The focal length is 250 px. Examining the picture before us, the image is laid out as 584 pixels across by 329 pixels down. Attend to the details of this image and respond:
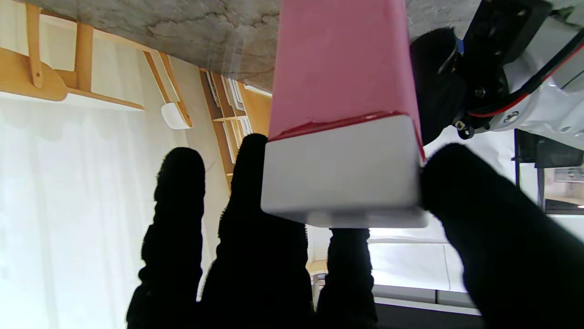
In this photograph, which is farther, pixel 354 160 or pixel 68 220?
pixel 68 220

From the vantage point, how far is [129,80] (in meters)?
0.368

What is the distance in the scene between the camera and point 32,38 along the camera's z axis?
0.283 metres

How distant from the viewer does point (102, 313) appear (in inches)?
10.20

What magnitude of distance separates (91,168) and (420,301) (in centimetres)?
400.4

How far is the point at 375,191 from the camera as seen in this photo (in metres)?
0.077

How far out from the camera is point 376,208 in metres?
0.077

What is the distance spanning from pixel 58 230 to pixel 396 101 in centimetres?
33.5

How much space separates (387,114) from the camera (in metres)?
0.083

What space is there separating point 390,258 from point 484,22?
1869 millimetres

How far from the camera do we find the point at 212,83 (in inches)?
20.41

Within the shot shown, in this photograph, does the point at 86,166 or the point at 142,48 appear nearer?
the point at 86,166

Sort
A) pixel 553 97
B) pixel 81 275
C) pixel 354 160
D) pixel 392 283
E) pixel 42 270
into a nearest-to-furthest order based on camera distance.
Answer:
pixel 354 160 < pixel 553 97 < pixel 42 270 < pixel 81 275 < pixel 392 283

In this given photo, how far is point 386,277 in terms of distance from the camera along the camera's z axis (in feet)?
5.898

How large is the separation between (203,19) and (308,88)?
327mm

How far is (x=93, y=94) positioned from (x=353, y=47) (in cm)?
36.3

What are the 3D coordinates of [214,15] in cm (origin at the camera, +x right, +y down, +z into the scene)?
(-10.6, -20.2, 33.7)

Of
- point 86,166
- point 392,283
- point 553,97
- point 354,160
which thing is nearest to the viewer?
point 354,160

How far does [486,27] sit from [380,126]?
0.588 ft

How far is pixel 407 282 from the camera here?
1746 mm

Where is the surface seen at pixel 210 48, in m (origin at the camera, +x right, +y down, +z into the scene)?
(-0.141, -0.199, 0.429)

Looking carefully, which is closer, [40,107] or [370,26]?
[370,26]

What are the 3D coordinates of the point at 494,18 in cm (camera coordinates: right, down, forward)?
(14.5, -10.4, 18.1)
